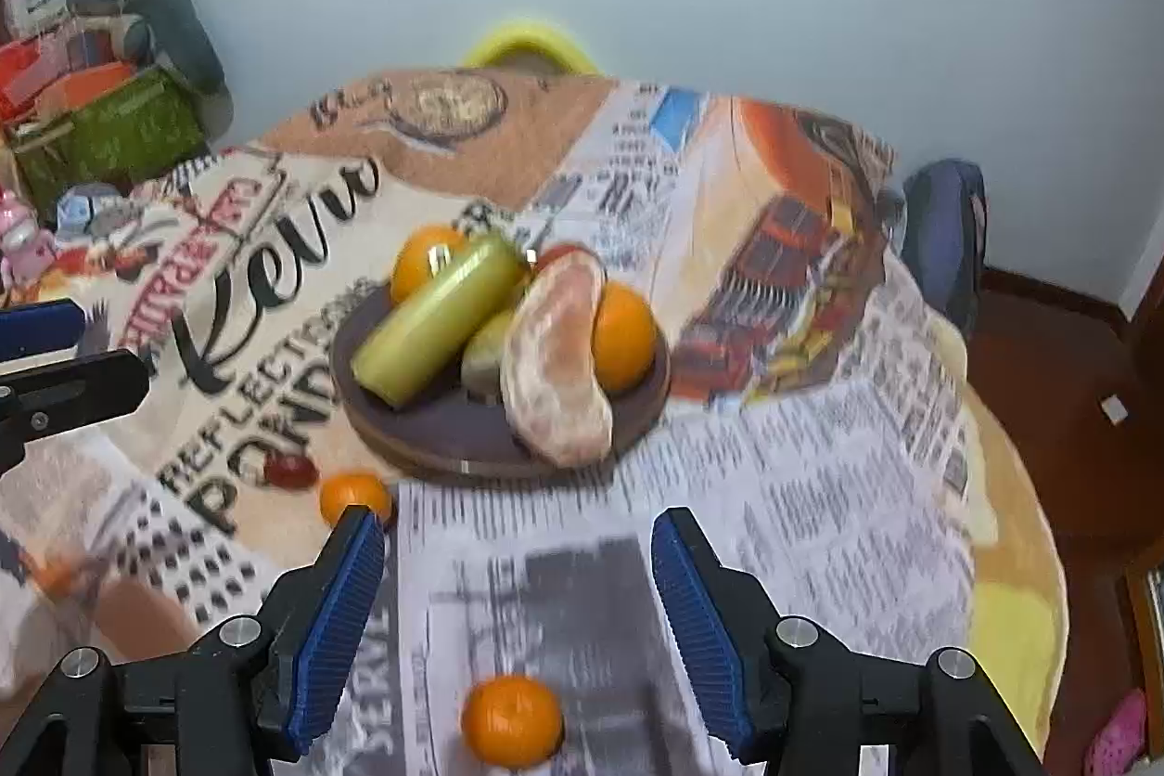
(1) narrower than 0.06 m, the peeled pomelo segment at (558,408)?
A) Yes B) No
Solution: A
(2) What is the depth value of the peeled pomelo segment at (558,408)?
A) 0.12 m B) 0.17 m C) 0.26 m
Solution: C
